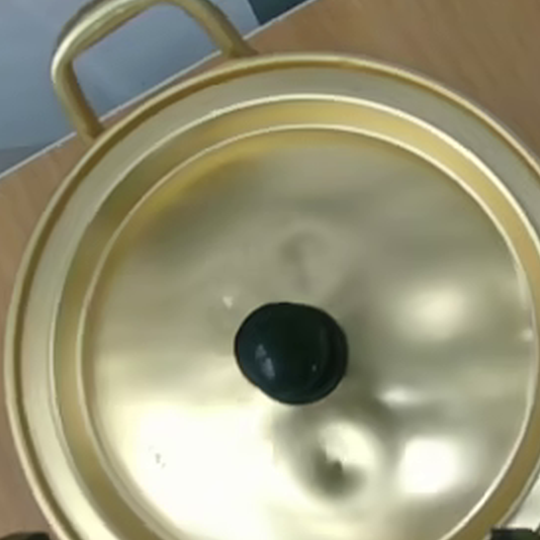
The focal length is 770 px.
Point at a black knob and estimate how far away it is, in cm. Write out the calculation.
Position in the image: (293, 353)
Edge pixels: (234, 354), (349, 354)
Span in pixels = 349 - 234 = 115 px
Physical span ≈ 3.0 cm
Distance = focal length × physical span / span in pixels = 770 × 3.0 / 115 = 20.1 cm
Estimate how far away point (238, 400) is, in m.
0.221
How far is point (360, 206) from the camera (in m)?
0.222
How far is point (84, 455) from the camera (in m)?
0.225
